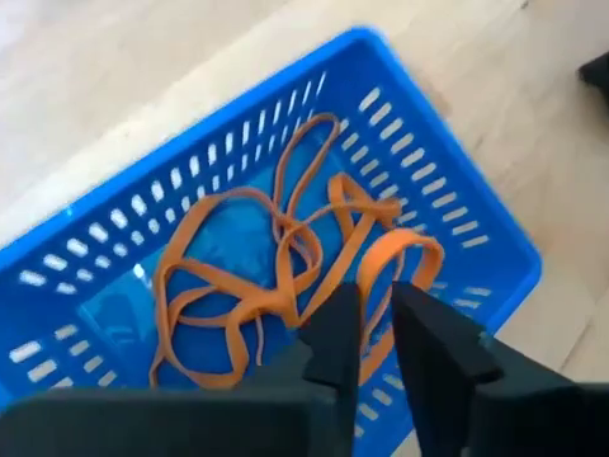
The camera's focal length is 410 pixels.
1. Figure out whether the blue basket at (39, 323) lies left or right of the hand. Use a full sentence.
To reach the blue basket, the hand has to go left.
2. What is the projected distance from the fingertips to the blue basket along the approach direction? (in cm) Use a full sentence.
Measured along the approach axis, the fingertips are short of the blue basket by 0.8 centimeters.
